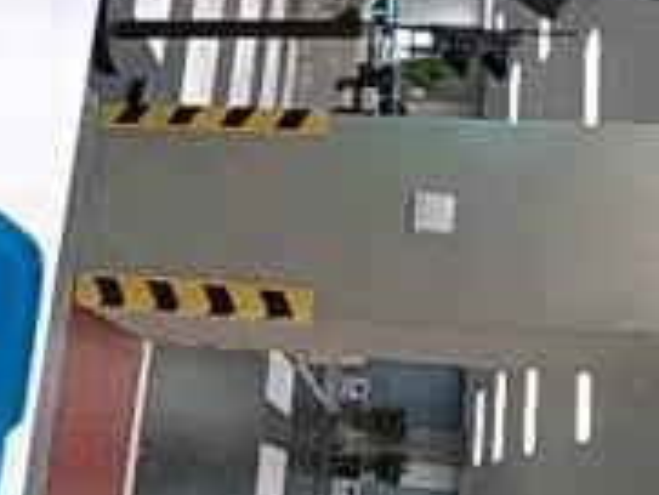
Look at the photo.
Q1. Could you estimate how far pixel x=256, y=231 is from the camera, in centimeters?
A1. I'd estimate 260.8 cm.

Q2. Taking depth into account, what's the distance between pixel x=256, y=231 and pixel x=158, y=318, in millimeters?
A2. Around 500 mm.

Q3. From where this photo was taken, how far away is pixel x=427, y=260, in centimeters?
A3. Roughly 253.9 cm from the viewpoint.

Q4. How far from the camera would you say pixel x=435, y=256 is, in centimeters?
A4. Roughly 254.2 cm.

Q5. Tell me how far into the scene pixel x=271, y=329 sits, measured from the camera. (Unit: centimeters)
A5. I'd estimate 280.1 cm.

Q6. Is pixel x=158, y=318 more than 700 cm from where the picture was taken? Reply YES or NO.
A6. NO.

